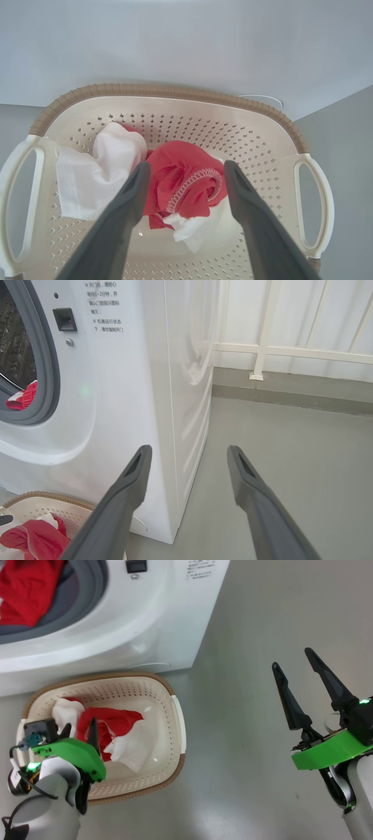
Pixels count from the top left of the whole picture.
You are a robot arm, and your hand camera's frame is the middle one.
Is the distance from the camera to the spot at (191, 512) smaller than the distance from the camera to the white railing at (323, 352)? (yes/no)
Yes
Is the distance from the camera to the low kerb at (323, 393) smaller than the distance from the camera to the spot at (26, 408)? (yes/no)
No
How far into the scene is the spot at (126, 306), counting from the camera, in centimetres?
The depth is 16.0 cm.
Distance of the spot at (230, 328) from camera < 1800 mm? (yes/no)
Yes
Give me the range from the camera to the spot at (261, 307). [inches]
Depth: 40.0 in.
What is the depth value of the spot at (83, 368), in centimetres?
The depth is 22.8 cm.
